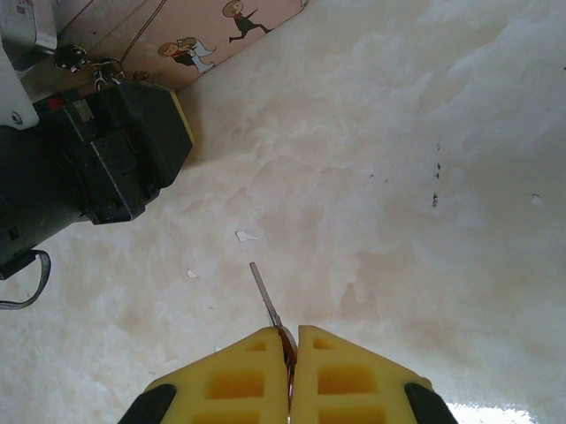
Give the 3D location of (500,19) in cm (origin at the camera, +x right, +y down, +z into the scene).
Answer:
(9.8, -8.8, 15.5)

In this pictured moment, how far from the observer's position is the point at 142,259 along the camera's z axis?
26.8 centimetres

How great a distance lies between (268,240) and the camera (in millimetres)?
212

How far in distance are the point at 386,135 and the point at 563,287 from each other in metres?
0.101

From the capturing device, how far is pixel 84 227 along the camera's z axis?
0.309m

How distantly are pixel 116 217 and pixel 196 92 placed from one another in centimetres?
11.4

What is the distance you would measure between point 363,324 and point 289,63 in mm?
156

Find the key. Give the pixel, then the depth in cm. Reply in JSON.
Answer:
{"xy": [263, 291], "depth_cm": 21.1}

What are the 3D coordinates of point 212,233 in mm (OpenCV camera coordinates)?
(-47, 12, 234)

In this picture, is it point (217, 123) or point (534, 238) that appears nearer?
point (534, 238)

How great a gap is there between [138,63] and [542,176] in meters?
0.223

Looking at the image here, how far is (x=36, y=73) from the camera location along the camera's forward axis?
0.645 ft

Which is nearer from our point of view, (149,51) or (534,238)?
(534,238)

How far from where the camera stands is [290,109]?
0.207 metres

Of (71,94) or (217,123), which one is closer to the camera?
(71,94)

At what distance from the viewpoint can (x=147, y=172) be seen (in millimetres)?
195

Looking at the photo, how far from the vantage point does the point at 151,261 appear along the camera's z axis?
263 millimetres

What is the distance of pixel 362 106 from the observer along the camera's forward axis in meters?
0.185
